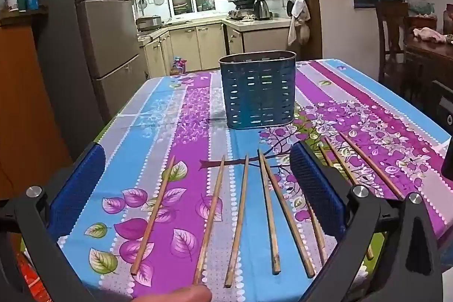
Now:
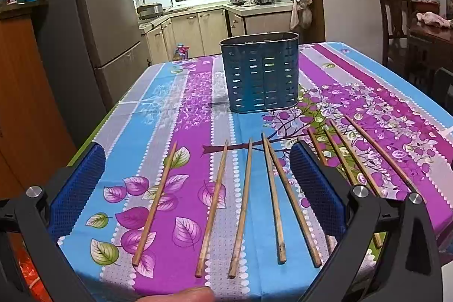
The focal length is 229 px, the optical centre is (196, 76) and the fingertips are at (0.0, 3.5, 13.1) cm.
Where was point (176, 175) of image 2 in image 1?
[174, 188]
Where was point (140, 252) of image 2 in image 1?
[138, 262]
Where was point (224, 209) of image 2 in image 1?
[221, 222]
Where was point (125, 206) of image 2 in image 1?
[123, 217]
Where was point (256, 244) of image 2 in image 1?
[251, 255]
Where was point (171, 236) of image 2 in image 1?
[169, 247]
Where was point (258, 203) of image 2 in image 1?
[254, 216]
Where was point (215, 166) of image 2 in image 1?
[212, 181]
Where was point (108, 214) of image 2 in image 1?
[106, 225]
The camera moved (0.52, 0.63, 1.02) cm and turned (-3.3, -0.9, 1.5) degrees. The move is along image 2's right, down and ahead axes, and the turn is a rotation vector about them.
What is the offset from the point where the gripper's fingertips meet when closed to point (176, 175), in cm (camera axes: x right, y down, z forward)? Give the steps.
Match in image 1: (174, 188)
Lens distortion: too large to triangulate
Estimated depth ≈ 32.0 cm
Right of the camera ≈ -3.0 cm
Down from the camera ≈ 14.9 cm
From the fingertips = (right, down, depth) − fingertips = (-3.0, 14.9, 32.0) − (0.0, 3.5, 13.1) = (-3.0, 11.4, 18.9) cm
Would the fingertips close on that exact spot? no
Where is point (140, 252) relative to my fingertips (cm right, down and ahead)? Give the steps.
Match in image 1: (138, 262)
Lens distortion: too large to triangulate
Estimated depth ≈ 19.7 cm
Right of the camera ≈ -6.4 cm
Down from the camera ≈ 20.0 cm
From the fingertips = (right, down, depth) − fingertips = (-6.4, 20.0, 19.7) − (0.0, 3.5, 13.1) = (-6.4, 16.5, 6.6) cm
Would the fingertips close on that exact spot? no
